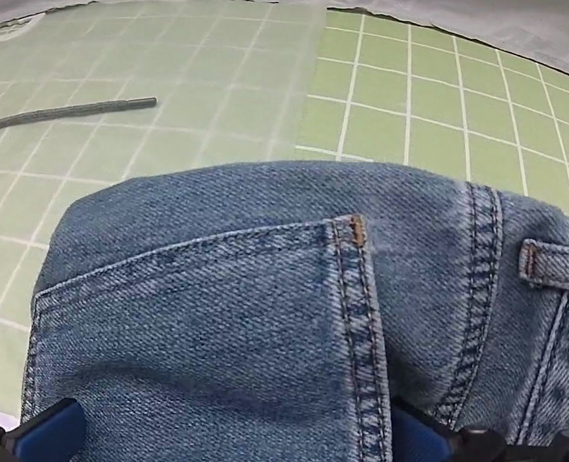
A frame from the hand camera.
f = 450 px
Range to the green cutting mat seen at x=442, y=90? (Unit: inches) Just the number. 11.5
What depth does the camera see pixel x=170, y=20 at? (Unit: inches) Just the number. 13.5
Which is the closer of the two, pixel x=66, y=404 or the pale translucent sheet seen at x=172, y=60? pixel x=66, y=404
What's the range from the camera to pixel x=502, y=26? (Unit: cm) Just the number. 32.7
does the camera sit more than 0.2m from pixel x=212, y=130 yes
